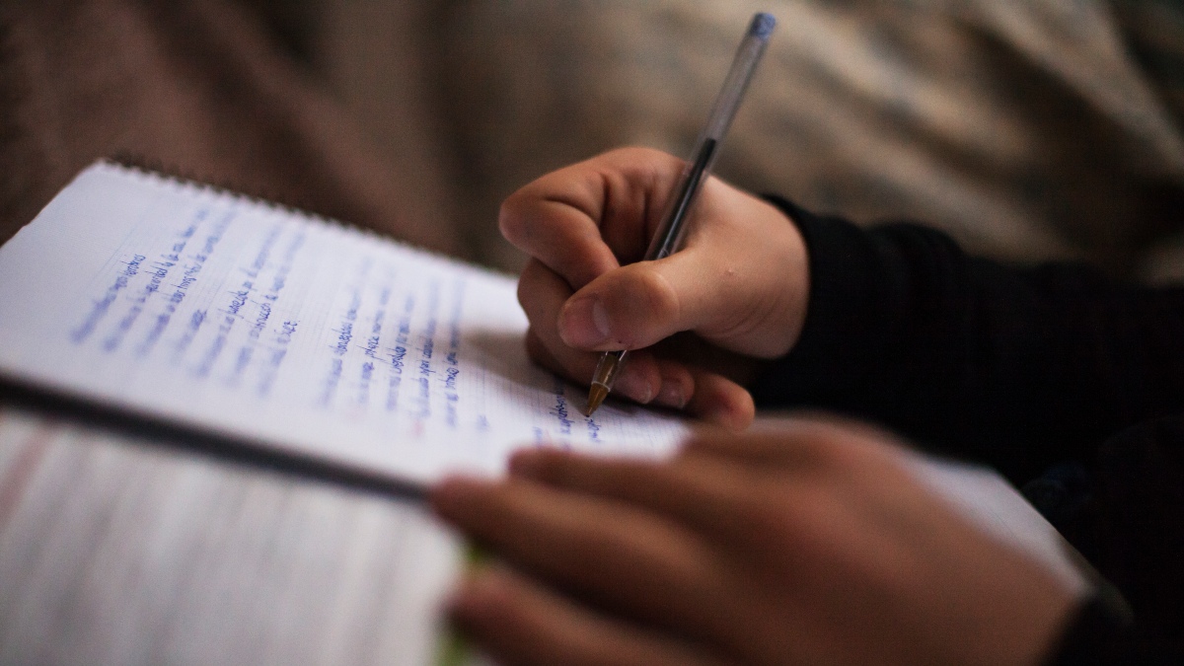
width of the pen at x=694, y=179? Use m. 0.007 metres.
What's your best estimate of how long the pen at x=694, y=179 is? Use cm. 13.5 centimetres.
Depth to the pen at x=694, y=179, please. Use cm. 28.1 centimetres.
